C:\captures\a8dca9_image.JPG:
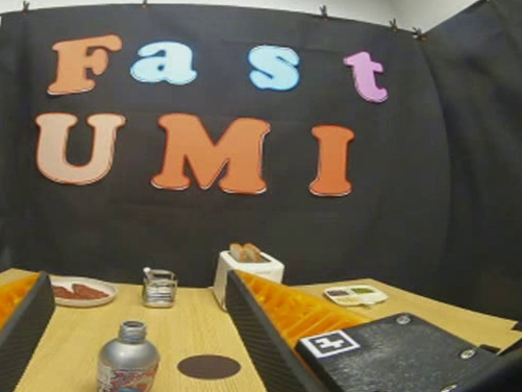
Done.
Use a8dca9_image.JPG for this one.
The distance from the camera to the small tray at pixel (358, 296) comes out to 33 inches.
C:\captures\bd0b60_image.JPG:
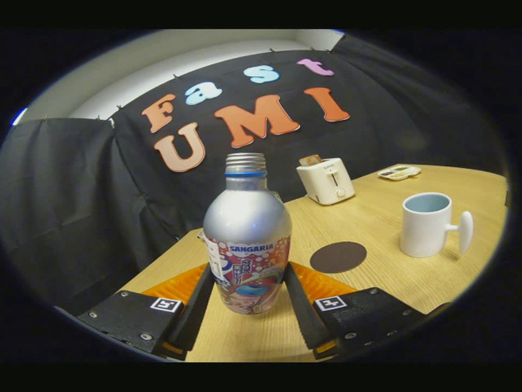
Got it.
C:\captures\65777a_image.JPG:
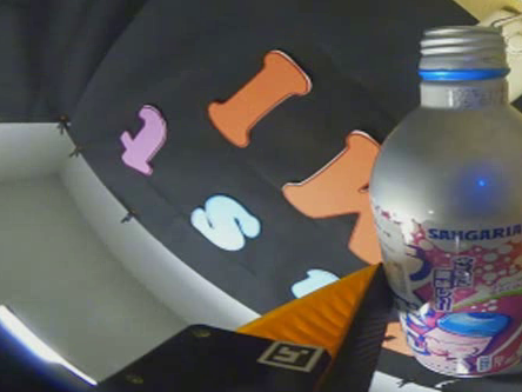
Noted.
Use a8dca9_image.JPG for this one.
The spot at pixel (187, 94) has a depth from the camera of 40 inches.
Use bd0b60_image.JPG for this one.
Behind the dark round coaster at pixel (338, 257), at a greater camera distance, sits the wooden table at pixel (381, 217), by 2 inches.
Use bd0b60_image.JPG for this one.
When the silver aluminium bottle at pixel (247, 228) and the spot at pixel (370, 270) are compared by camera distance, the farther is the spot at pixel (370, 270).
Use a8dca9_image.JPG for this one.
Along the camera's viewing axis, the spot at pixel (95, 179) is 36 inches out.
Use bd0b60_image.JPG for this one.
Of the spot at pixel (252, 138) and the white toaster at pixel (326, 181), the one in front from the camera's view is the white toaster at pixel (326, 181).
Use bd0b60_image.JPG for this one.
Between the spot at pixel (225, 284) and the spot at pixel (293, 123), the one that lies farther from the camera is the spot at pixel (293, 123).
